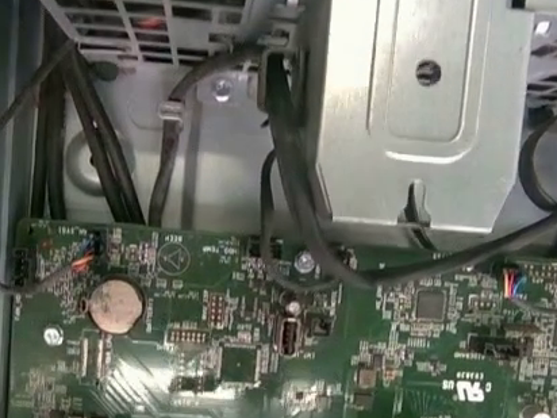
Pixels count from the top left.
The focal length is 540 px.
Prompt: I need to know: is the spot at pixel (204, 374) over 13 cm from the camera?
Response: yes

Prompt: In three-dimensional space, how far apart are the metal drive cage at (421, 76) and the spot at pixel (257, 405)?
Response: It's about 14.1 cm.

Prompt: From where this photo was taken, how far away is the metal drive cage at (421, 76)?
Response: That's 13.1 cm.

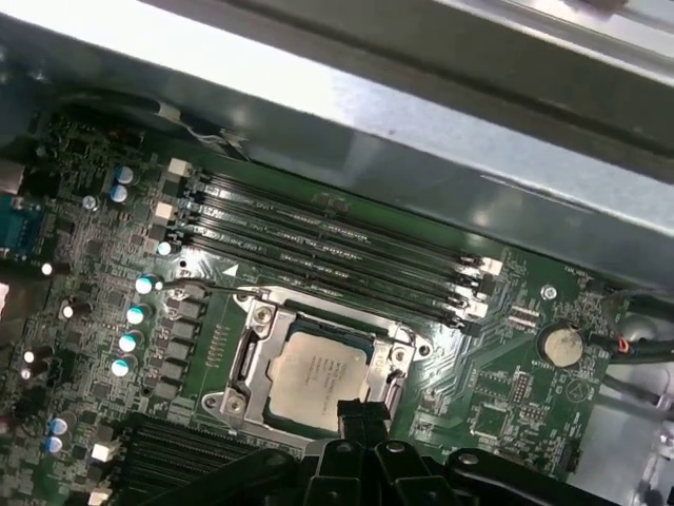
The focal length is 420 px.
Prompt: I need to know: is the spot at pixel (607, 307) over 13 cm from the camera?
Response: yes

Prompt: In three-dimensional space, how far apart are the spot at pixel (607, 307) and the cpu at (316, 371)?
Response: It's about 15.4 cm.

Prompt: From where this photo was taken, how far away is the spot at pixel (217, 195)?
Response: That's 20.1 cm.

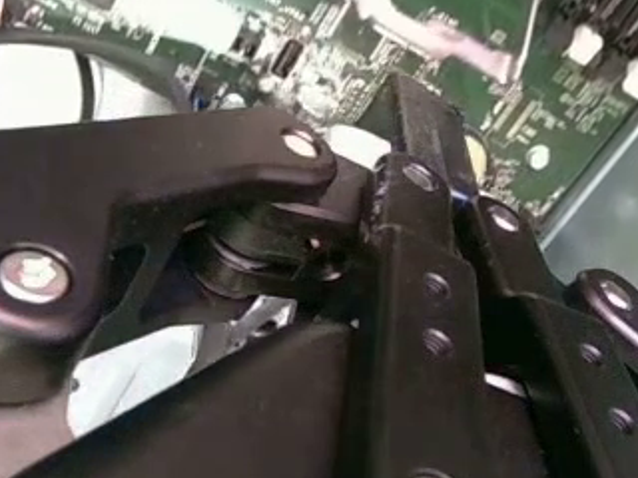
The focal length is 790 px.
Prompt: I need to know: is the spot at pixel (248, 42) over 33 cm from the camera?
Response: no

Prompt: In three-dimensional space, how far apart are the spot at pixel (176, 26) and the spot at pixel (413, 291)?
Response: It's about 17.7 cm.

Prompt: From where this photo was taken, how far away is the spot at pixel (343, 210)?
Response: That's 11.4 cm.

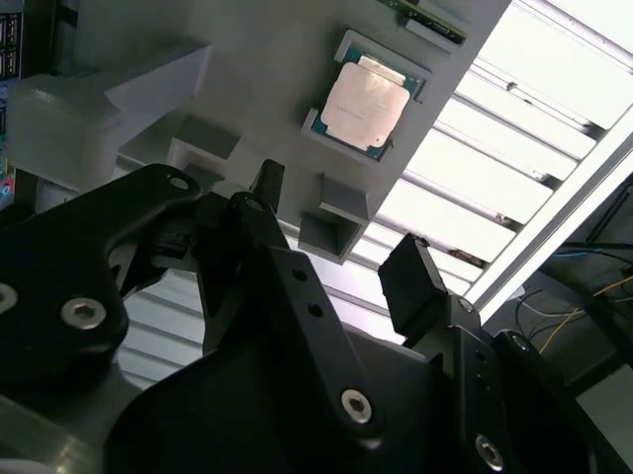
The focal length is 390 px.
Prompt: I need to know: is the spot at pixel (259, 126) over 40 cm from the camera?
Response: no

Prompt: In three-dimensional space, how far apart are the spot at pixel (587, 447) and the spot at pixel (487, 64)?
Response: It's about 21.9 cm.

Prompt: From where this photo was taken, how far away is the spot at pixel (362, 45)?
Response: That's 21.5 cm.

